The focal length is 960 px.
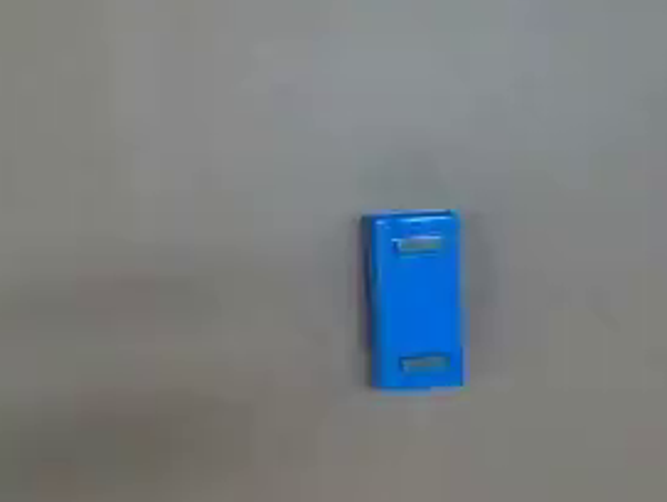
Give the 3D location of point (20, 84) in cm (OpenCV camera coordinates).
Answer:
(-19.2, -10.2, 57.6)

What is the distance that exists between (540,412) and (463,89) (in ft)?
0.696

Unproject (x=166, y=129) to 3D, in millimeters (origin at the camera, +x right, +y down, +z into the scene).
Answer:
(-104, -75, 586)

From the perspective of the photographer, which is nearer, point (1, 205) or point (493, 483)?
point (1, 205)

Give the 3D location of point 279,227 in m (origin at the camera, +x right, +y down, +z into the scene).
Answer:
(-0.035, -0.014, 0.598)

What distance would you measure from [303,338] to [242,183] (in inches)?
4.15

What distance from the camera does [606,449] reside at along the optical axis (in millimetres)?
628

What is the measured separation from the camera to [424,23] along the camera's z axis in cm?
59.2

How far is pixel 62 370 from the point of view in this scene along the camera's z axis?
1.954 feet

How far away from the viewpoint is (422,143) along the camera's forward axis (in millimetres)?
599

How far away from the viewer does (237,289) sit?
23.59 inches

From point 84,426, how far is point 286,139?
0.224 meters

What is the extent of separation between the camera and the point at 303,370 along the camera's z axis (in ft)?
1.994

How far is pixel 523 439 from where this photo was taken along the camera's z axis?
2.044ft

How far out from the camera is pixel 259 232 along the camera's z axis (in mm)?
597

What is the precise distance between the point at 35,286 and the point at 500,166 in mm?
301

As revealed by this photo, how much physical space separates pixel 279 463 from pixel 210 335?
0.095 meters

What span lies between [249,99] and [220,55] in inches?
1.27

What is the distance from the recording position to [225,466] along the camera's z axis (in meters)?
0.610

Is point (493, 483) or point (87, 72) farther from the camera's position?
point (493, 483)
